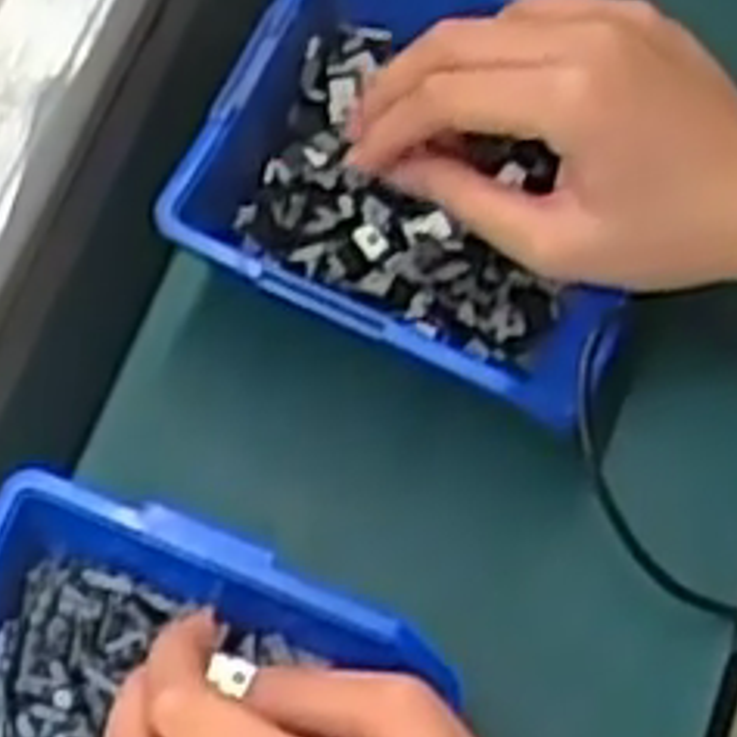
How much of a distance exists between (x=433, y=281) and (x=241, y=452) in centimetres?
8.0

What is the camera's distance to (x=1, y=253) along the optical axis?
45.9cm

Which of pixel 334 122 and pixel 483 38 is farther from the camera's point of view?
pixel 334 122

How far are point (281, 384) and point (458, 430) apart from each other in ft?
0.190

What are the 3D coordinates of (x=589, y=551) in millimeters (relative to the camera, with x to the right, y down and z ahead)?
(66, 55, 564)

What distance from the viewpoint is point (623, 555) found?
561mm

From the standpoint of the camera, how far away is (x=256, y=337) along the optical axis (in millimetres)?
565

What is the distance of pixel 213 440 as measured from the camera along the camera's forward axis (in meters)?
0.563

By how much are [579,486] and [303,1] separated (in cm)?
17.2

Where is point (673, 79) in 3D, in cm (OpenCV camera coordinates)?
(8.5, -8.0, 50.3)

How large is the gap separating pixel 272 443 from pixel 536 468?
83 mm

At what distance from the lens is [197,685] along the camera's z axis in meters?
0.438

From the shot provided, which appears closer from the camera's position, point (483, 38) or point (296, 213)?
point (483, 38)

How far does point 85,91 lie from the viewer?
1.562 feet

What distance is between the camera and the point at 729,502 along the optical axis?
594 millimetres

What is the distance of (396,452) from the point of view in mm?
575

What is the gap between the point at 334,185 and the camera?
56.8cm

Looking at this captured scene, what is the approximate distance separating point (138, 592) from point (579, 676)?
14.2 cm

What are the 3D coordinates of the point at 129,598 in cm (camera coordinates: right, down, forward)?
(-6.6, 6.2, 49.9)

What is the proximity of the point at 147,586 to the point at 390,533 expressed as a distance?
94 millimetres
